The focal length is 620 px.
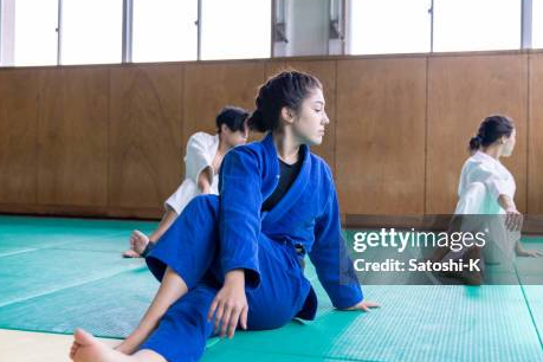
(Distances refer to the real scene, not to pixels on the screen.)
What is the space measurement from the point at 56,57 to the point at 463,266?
629cm

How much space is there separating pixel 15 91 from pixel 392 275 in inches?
232

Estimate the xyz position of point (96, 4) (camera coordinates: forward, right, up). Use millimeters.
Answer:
(7820, -2231, 2254)

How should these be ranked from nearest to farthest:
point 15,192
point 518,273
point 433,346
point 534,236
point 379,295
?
1. point 433,346
2. point 379,295
3. point 518,273
4. point 534,236
5. point 15,192

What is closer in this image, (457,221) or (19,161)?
(457,221)

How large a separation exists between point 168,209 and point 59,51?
455 cm

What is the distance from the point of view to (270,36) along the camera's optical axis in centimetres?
713

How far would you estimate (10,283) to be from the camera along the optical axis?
3160 mm

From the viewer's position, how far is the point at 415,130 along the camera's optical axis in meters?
6.33

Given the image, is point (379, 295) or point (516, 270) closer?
point (379, 295)

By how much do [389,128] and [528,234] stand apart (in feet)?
5.59

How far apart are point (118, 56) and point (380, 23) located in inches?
128

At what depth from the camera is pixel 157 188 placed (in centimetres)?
709

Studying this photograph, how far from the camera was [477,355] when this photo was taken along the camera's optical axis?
1.99 meters

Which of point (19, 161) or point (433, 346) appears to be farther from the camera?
point (19, 161)

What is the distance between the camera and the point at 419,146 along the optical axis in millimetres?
6315

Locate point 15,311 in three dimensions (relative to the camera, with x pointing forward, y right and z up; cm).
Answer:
(254, -104, -53)

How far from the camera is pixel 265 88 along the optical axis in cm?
220

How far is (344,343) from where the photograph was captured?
6.88ft

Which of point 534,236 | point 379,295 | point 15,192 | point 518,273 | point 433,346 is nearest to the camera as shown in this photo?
point 433,346

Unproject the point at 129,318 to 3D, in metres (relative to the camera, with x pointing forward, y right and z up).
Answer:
(2.46, -0.56, -0.55)

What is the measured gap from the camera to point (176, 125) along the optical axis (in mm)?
7045

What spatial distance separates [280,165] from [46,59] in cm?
678
